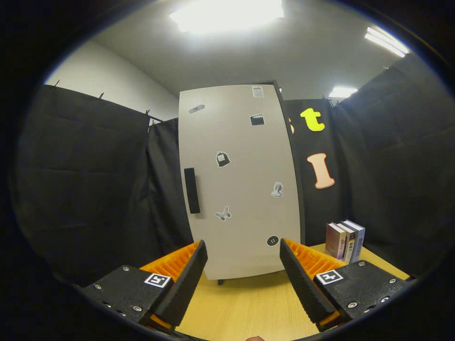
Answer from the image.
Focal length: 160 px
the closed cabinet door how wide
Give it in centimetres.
About 26.8 cm, judging by the image.

